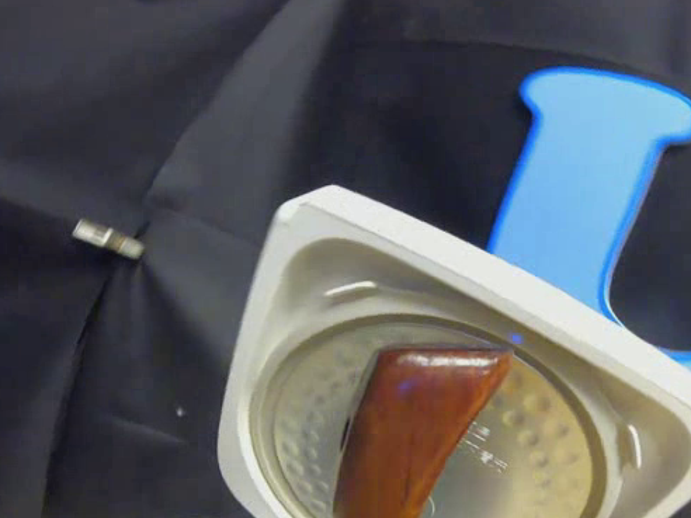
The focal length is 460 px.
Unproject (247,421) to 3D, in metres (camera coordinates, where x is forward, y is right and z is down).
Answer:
(0.200, -0.048, 0.088)

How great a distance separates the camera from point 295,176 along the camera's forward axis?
0.532 meters

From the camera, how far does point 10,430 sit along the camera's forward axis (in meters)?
0.540

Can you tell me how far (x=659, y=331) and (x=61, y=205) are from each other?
63.1 centimetres

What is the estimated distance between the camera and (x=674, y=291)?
0.822ft

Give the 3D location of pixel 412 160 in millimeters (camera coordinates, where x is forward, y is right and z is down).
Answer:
(429, 64, -111)

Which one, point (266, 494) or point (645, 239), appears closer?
point (266, 494)

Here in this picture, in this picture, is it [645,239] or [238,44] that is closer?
[645,239]

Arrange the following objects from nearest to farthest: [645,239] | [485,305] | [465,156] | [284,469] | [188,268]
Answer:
[485,305] → [284,469] → [645,239] → [465,156] → [188,268]

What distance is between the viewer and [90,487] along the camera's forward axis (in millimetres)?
539

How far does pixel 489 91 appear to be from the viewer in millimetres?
376

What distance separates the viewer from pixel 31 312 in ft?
1.614

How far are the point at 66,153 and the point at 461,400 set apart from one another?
571mm

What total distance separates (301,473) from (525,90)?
1.230 feet

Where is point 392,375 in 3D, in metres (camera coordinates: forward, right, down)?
(0.082, 0.009, 0.025)

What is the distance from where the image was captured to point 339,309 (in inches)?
6.81

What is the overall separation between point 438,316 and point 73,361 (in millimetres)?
524

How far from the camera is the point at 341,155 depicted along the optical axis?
50.0 centimetres

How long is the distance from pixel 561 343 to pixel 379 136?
379mm

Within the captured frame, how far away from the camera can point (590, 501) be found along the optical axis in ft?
0.446

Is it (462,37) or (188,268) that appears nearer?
(462,37)

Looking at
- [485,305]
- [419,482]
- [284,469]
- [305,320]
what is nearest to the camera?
[419,482]

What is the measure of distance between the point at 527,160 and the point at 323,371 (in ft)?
0.883
